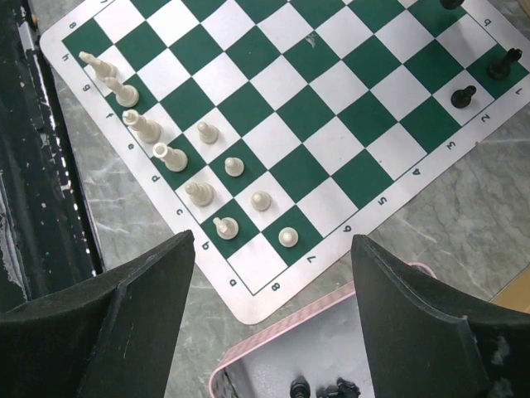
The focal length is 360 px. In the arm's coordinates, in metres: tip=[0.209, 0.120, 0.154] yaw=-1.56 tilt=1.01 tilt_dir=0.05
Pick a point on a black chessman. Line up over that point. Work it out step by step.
Black chessman: at (498, 68)
Going straight down, the gripper lands at: (291, 245)
Offset right in the image ≈ 0.172 m
Offset up in the image ≈ 0.143 m
Image right, in the arm's axes = (cos(yaw), sin(yaw)) = (cos(-1.56), sin(-1.56)) = (0.011, -1.000)
Image up, in the arm's axes = (-sin(yaw), cos(yaw)) = (1.000, 0.011)
Move = offset right * image right + offset up * image up = 0.172 * (0.011, -1.000) + 0.143 * (1.000, 0.011) = (0.145, -0.170) m
New position = tip + move = (0.209, 0.120) + (0.145, -0.170) = (0.354, -0.050) m
Length of the move = sqrt(0.145^2 + (-0.170)^2) = 0.223 m
Lined up before moving (within 0.02 m)? 0.223 >= 0.02, so no
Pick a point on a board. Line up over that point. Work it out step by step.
Board: at (320, 79)
Going straight down, the gripper lands at: (291, 245)
Offset right in the image ≈ 0.027 m
Offset up in the image ≈ 0.143 m
Image right, in the arm's axes = (cos(yaw), sin(yaw)) = (cos(-1.56), sin(-1.56)) = (0.011, -1.000)
Image up, in the arm's axes = (-sin(yaw), cos(yaw)) = (1.000, 0.011)
Move = offset right * image right + offset up * image up = 0.027 * (0.011, -1.000) + 0.143 * (1.000, 0.011) = (0.143, -0.025) m
New position = tip + move = (0.209, 0.120) + (0.143, -0.025) = (0.352, 0.095) m
Length of the move = sqrt(0.143^2 + (-0.025)^2) = 0.145 m
Lined up before moving (within 0.02 m)? 0.145 >= 0.02, so no
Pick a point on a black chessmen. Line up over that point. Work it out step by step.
Black chessmen: at (462, 95)
Going straight down, the gripper lands at: (291, 245)
Offset right in the image ≈ 0.140 m
Offset up in the image ≈ 0.119 m
Image right, in the arm's axes = (cos(yaw), sin(yaw)) = (cos(-1.56), sin(-1.56)) = (0.011, -1.000)
Image up, in the arm's axes = (-sin(yaw), cos(yaw)) = (1.000, 0.011)
Move = offset right * image right + offset up * image up = 0.140 * (0.011, -1.000) + 0.119 * (1.000, 0.011) = (0.121, -0.139) m
New position = tip + move = (0.209, 0.120) + (0.121, -0.139) = (0.330, -0.019) m
Length of the move = sqrt(0.121^2 + (-0.139)^2) = 0.184 m
Lined up before moving (within 0.02 m)? 0.184 >= 0.02, so no
